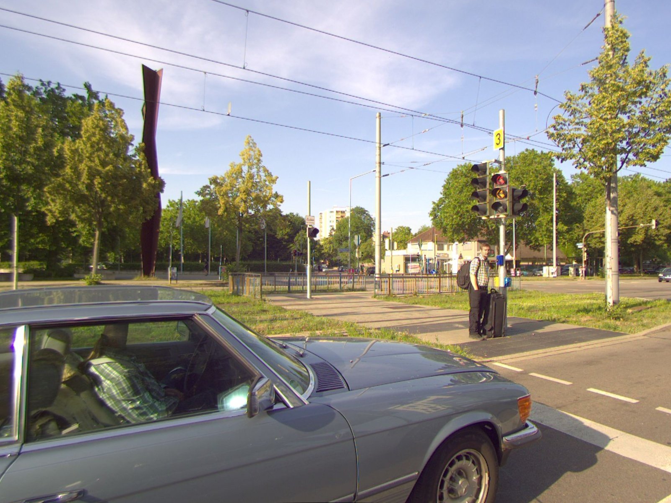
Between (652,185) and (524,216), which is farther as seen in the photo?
(652,185)

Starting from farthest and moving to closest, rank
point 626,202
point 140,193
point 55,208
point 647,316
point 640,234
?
point 640,234, point 626,202, point 140,193, point 55,208, point 647,316

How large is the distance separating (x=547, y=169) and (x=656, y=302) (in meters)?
43.5

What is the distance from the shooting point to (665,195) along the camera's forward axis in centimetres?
6754

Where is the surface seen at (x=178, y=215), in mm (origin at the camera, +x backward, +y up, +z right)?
(-51221, 4334, -19566)

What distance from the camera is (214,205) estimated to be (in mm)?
31520

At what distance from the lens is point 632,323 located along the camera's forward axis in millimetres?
9061

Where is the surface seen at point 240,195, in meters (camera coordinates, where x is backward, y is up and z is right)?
(-29.20, 3.82, -6.79)

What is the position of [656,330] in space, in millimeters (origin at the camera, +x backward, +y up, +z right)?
(-8497, -1555, 6567)

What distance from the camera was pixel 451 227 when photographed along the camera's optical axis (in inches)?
2260

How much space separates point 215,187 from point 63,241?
14.7m

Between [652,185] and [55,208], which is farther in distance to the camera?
[652,185]

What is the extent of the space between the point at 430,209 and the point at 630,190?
2886cm

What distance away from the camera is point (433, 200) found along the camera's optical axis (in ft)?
191

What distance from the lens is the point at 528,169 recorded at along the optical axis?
171 ft

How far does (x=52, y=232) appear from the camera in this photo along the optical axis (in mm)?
33351

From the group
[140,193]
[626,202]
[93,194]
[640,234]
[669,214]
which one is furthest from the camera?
[669,214]

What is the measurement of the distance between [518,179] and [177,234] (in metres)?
52.6

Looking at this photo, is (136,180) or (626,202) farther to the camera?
(626,202)

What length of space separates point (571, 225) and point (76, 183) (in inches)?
2226

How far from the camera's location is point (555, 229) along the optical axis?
56.9 metres

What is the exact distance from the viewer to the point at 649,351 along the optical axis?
21.9 ft

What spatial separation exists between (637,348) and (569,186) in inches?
2339
